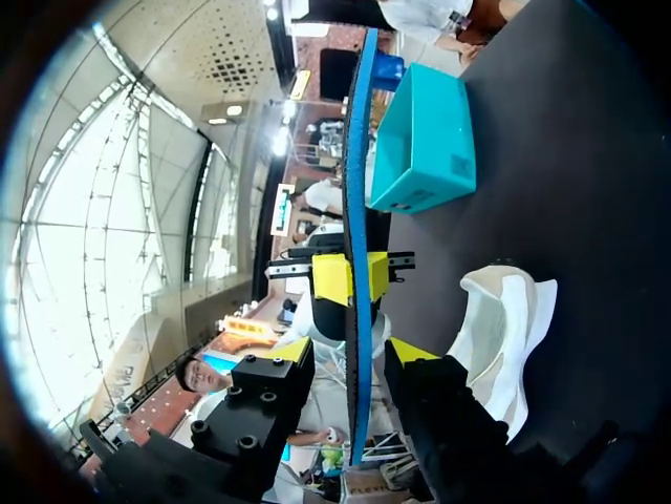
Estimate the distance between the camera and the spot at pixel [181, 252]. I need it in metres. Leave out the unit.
4.72
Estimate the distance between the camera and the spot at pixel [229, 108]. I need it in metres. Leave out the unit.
4.71
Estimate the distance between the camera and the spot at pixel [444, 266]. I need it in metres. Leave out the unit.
0.47
